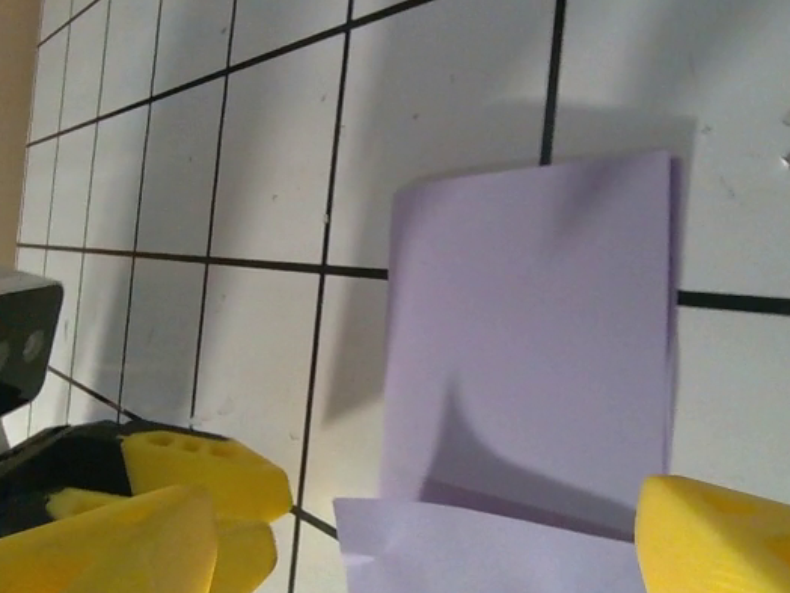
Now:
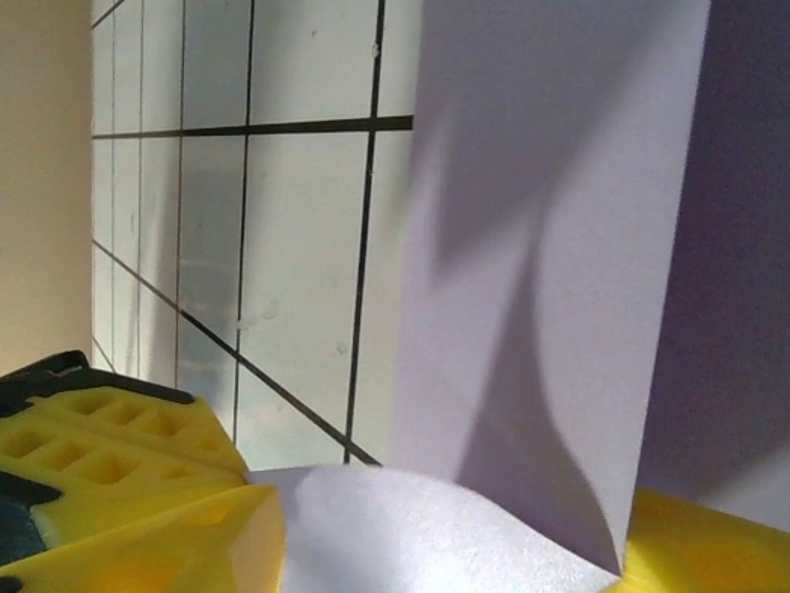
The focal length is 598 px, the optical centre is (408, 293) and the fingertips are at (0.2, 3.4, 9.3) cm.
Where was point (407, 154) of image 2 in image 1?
[351, 294]
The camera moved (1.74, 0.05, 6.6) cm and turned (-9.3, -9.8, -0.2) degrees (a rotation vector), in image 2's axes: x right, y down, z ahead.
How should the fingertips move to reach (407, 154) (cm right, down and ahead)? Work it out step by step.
Match in image 1: (351, 294)
Lens distortion: small
With the camera's turn undone = (351, 294) rotated by (9.3, 9.8, 0.2) degrees = (454, 196)
Shift in x = 454 - 407 = 47 px
Pixels from centre = 454 - 408 = 46 px
Depth = (focal length · move right - pixels from centre · move ahead) / shift = (598 · 1.74 - 46 · 6.6) / 47 = (1040.52 - 303.6) / 47 = 736.92 / 47 = 15.7 cm
Right of the camera = (x - centre x) · depth / focal length = (407 - 408) · 15.7 / 598 = 0.0 cm
Down from the camera = (y - centre y) · depth / focal length = (154 - 293) · 15.7 / 598 = -3.6 cm
Offset = (right, down, depth) - fingertips = (0.0, -3.6, 15.7) - (0.2, 3.4, 9.3) = (-0.2, -7.0, 6.4) cm
Is that point where the fingertips would close? no
